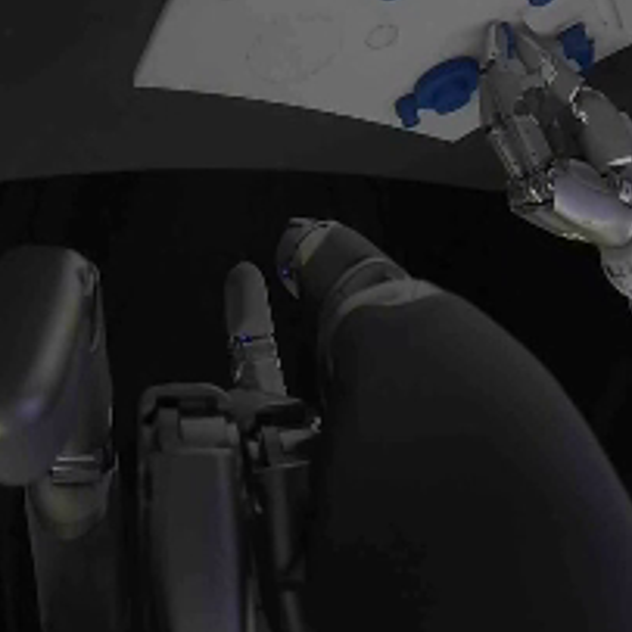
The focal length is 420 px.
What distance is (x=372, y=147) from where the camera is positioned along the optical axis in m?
0.47

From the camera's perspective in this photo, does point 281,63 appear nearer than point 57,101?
No

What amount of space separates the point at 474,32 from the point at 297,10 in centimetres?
14.7

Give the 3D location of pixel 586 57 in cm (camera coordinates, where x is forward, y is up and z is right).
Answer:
(30.2, 19.2, 23.8)

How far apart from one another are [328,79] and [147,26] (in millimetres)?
145

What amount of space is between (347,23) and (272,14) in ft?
0.17

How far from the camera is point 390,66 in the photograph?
310 mm

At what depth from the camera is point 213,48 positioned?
235mm

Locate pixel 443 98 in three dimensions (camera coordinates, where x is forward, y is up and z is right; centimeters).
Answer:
(34.4, 15.7, 11.1)

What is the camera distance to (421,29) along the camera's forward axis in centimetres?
26.7

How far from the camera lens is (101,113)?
253 mm

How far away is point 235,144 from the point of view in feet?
1.20

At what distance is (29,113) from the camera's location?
219 millimetres

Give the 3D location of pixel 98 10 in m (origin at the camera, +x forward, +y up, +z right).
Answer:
(0.180, 0.125, -0.113)

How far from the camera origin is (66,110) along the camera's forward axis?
0.769ft

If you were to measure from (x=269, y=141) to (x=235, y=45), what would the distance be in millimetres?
145

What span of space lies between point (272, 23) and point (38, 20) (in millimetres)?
130

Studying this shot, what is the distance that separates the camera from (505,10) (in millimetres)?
254

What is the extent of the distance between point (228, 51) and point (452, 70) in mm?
187
